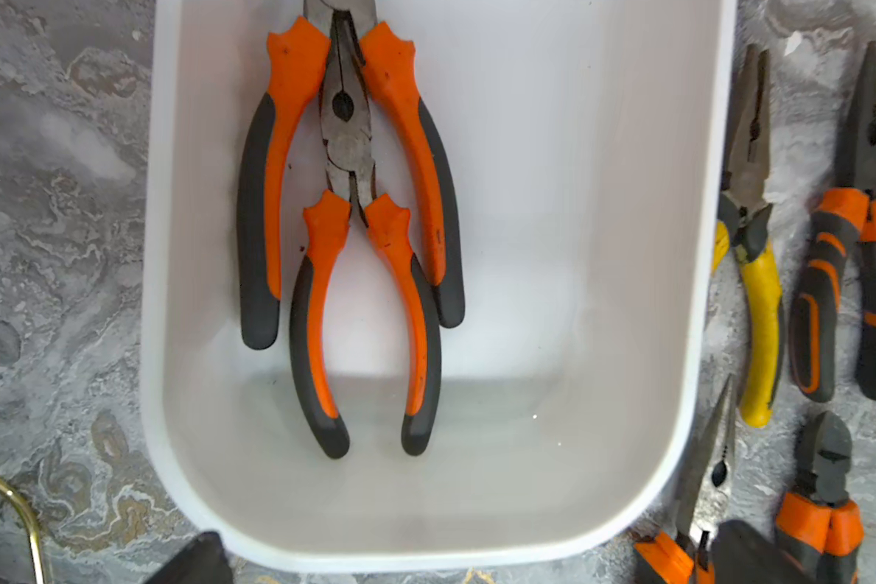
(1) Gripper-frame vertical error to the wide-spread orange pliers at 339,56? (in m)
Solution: 0.070 m up
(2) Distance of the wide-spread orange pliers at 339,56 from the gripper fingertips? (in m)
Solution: around 0.158 m
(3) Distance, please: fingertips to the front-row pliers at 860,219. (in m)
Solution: around 0.235 m
